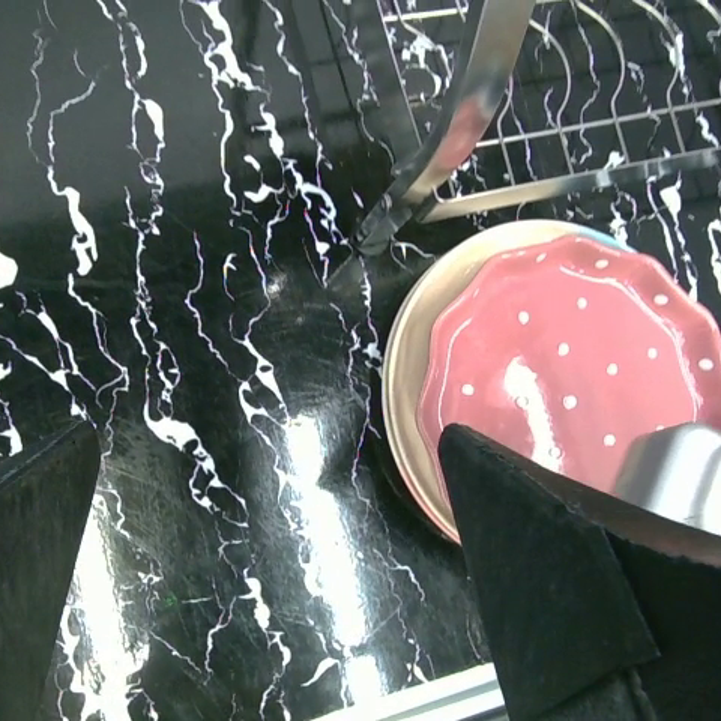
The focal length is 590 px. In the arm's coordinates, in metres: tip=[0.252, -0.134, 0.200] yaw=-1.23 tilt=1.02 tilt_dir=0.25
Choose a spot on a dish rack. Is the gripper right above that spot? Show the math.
Dish rack: pixel (631, 90)
Where the gripper would land: (228, 448)
Error right in the image ≈ 0.273 m
Error up in the image ≈ 0.248 m
Image right, in the arm's axes = (cos(yaw), sin(yaw)) = (cos(-1.23), sin(-1.23)) = (0.334, -0.942)
Image up, in the arm's axes = (-sin(yaw), cos(yaw)) = (0.942, 0.334)
Move = error right × image right + error up × image up = 0.273 × (0.334, -0.942) + 0.248 × (0.942, 0.334) = (0.325, -0.174) m
Target = tip + move = (0.252, -0.134) + (0.325, -0.174) = (0.577, -0.308) m
Distance to move = √(0.325² + (-0.174)²) = 0.369 m
Lined up (within 0.02 m)? 0.369 ≥ 0.02, so no
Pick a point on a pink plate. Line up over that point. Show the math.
Pink plate: pixel (571, 352)
Where the gripper would land: (228, 448)
Error right in the image ≈ 0.198 m
Error up in the image ≈ 0.057 m
Image right, in the arm's axes = (cos(yaw), sin(yaw)) = (cos(-1.23), sin(-1.23)) = (0.334, -0.942)
Image up, in the arm's axes = (-sin(yaw), cos(yaw)) = (0.942, 0.334)
Move = error right × image right + error up × image up = 0.198 × (0.334, -0.942) + 0.057 × (0.942, 0.334) = (0.120, -0.167) m
Target = tip + move = (0.252, -0.134) + (0.120, -0.167) = (0.372, -0.301) m
Distance to move = √(0.120² + (-0.167)²) = 0.206 m
Already lined up (within 0.02 m)? 0.206 ≥ 0.02, so no
